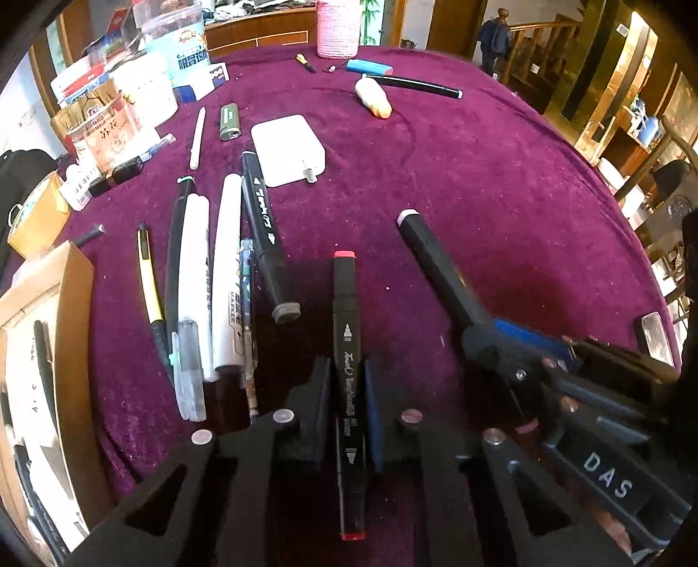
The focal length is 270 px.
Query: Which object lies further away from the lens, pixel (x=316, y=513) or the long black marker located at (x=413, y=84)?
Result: The long black marker located at (x=413, y=84).
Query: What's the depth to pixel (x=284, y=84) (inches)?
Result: 10.9 inches.
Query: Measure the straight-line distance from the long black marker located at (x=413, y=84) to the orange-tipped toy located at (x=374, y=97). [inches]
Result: 4.6 inches.
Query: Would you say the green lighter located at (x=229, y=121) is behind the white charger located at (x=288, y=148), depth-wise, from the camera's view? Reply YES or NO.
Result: YES.
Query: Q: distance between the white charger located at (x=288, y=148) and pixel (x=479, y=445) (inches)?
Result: 7.7 inches.
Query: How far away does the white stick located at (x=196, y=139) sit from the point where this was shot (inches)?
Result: 8.2 inches.
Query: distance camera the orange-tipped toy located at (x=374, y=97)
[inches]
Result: 9.0 inches.
